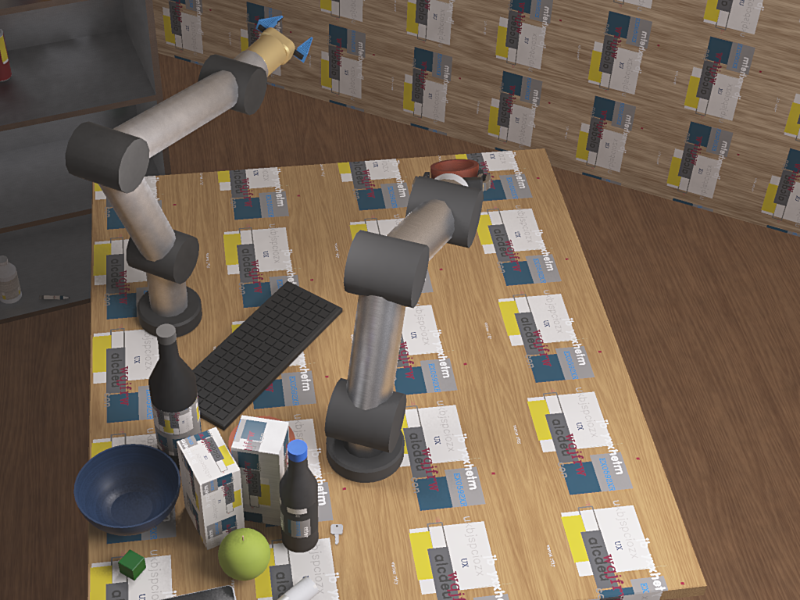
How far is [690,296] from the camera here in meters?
3.876

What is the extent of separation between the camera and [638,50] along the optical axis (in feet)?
12.737

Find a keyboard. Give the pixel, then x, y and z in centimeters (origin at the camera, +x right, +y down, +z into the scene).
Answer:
(259,351), at (-25.6, 9.5, 244.9)

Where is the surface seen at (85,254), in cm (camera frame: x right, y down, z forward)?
(-91.2, -13.3, 389.2)

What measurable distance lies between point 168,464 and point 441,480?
1.504 feet

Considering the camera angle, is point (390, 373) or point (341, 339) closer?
point (390, 373)

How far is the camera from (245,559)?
6.790 ft

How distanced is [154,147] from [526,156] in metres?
0.990

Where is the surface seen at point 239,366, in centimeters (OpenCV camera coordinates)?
(-29.0, 11.9, 242.7)

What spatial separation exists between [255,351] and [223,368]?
69 mm

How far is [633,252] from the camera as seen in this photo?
400.2cm

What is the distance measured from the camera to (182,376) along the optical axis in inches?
84.12

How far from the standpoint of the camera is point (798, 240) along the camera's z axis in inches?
160.14

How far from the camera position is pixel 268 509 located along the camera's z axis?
2169mm

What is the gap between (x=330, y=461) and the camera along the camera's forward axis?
2.276 meters

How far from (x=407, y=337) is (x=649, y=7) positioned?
5.571ft

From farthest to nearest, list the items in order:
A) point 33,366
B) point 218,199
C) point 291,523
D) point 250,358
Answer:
point 33,366 → point 218,199 → point 250,358 → point 291,523

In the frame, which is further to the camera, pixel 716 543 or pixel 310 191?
pixel 716 543

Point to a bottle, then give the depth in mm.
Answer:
[173, 395], 2139 mm
